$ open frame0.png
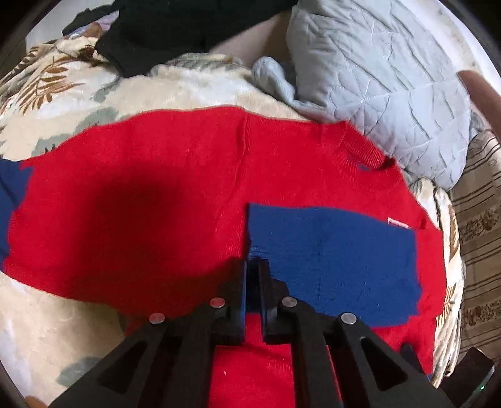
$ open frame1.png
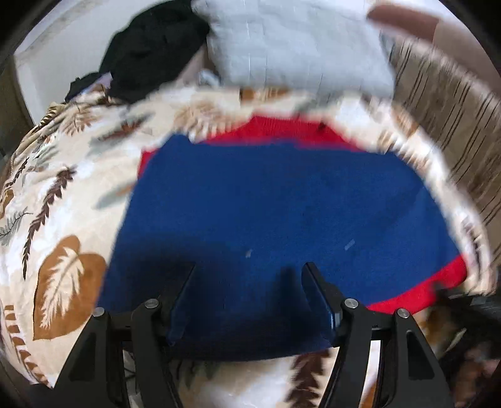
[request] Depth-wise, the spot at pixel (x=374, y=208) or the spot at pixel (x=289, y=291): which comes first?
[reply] The spot at pixel (x=289, y=291), I think.
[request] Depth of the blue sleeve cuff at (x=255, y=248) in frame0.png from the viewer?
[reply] The blue sleeve cuff at (x=255, y=248) in frame0.png sits about 12.0 cm away.
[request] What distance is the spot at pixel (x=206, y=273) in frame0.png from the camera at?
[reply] The spot at pixel (x=206, y=273) in frame0.png sits about 10.6 cm away.
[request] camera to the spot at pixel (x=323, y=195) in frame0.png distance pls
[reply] It's roughly 15.6 cm from the lens.
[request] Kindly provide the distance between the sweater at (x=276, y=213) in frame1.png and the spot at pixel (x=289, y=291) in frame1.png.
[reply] I'd say 6.5 cm.
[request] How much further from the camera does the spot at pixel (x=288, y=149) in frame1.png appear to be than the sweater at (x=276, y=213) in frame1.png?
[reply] That's about 6.3 cm.
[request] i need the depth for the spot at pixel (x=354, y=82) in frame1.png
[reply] 35.9 cm, roughly.
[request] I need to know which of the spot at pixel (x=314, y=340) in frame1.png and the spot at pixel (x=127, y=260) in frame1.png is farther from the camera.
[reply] The spot at pixel (x=127, y=260) in frame1.png is more distant.
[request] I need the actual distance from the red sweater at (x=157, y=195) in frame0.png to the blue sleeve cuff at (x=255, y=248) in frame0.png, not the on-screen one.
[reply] Roughly 7.4 cm.
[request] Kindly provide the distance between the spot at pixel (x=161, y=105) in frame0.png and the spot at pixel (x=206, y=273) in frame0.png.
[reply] Somewhere around 16.7 cm.
